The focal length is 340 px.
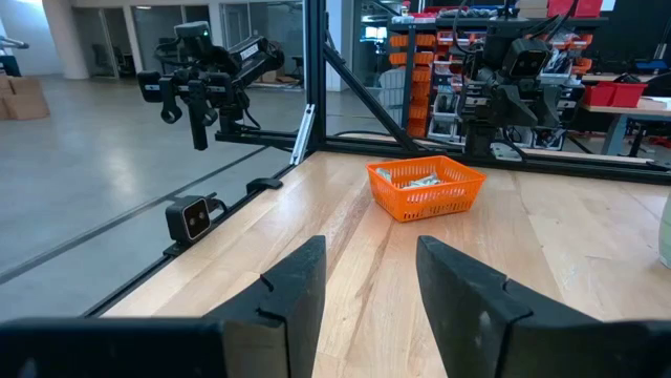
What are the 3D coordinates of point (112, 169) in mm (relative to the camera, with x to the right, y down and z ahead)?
(-1851, -177, 2775)

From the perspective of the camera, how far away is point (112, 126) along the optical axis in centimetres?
399.2

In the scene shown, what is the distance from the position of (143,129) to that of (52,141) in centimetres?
84.0

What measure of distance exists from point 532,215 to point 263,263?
0.394 m

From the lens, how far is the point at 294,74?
15.345 feet

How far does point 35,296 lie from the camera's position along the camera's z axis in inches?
57.47

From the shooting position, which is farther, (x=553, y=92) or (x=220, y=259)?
(x=553, y=92)

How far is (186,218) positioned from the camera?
405 millimetres

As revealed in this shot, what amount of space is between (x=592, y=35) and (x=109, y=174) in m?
3.413

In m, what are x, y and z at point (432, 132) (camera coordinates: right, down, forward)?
(0.665, -0.408, 2.385)

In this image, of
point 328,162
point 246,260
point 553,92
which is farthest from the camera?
point 328,162

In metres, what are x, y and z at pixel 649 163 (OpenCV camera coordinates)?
(0.630, -0.056, 0.681)

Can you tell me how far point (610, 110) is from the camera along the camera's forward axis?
187.2 centimetres

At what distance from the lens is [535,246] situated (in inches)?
16.87

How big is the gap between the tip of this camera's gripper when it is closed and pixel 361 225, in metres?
0.366

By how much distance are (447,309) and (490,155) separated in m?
0.694

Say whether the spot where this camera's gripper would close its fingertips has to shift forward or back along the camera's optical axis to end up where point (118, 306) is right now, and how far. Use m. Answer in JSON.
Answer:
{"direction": "forward", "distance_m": 0.216}

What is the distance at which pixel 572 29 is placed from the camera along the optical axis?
1892 mm

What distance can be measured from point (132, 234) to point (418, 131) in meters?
2.047

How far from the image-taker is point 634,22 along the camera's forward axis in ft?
9.806

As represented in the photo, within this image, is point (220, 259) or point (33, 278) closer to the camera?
point (220, 259)

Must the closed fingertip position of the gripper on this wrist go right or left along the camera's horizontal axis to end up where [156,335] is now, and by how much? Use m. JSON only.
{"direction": "left", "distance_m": 0.029}

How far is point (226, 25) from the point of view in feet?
16.019

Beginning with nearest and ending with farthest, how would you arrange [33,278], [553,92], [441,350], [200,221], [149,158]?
[441,350] < [200,221] < [553,92] < [33,278] < [149,158]

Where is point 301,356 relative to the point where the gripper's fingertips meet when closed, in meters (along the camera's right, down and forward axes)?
(-0.018, 0.016, -0.038)

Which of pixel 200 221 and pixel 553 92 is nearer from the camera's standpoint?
pixel 200 221

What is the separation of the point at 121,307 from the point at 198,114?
486 millimetres
